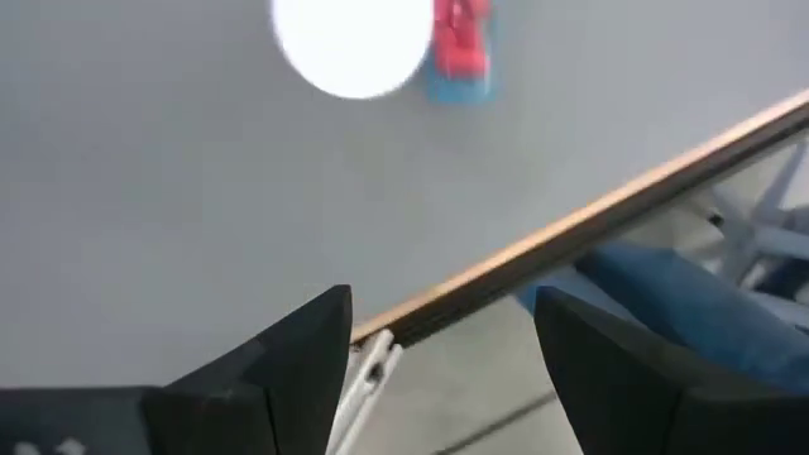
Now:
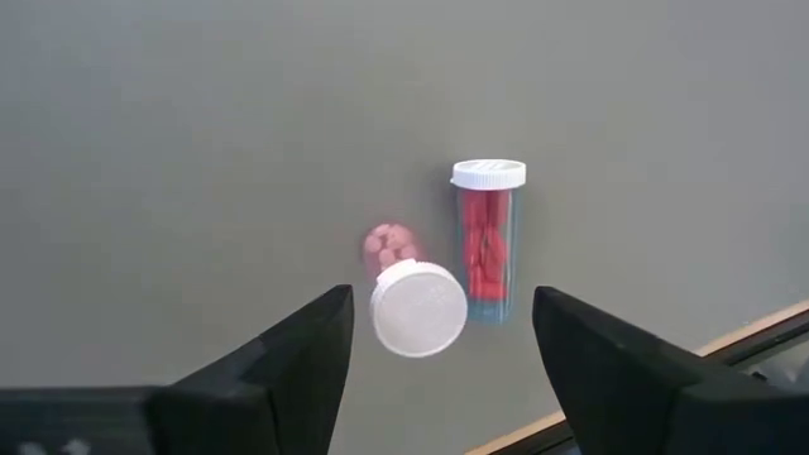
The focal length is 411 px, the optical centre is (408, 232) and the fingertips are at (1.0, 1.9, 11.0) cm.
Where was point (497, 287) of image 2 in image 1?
[474, 53]
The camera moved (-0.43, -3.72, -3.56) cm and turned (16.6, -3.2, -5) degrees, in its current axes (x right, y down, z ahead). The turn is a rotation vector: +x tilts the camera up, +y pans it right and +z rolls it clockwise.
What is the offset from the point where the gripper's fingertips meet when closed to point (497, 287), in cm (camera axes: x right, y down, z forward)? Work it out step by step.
Same point in image 1: (474, 53)
Lens distortion: small
Without the rotation = (474, 53) rotated by (-16.6, 3.2, 5) degrees = (501, 188)
Shift in y = 188 - 287 = -99 px
Pixels from centre = 188 - 232 = -44 px
Depth = (focal length * move down - pixels from centre * move ahead) / shift = (411 * (-3.72) - (-44) * (-3.56)) / (-99) = (-1528.92 - 156.64) / (-99) = -1685.56 / (-99) = 17.0 cm
Right of the camera = (x - centre x) * depth / focal length = (497 - 408) * 17.0 / 411 = 3.7 cm
Down from the camera = (y - centre y) * depth / focal length = (287 - 232) * 17.0 / 411 = 2.3 cm
Offset = (right, down, depth) - fingertips = (3.7, 2.3, 17.0) - (1.0, 1.9, 11.0) = (2.7, 0.4, 6.0) cm
Would closing now pinch that exact spot? no
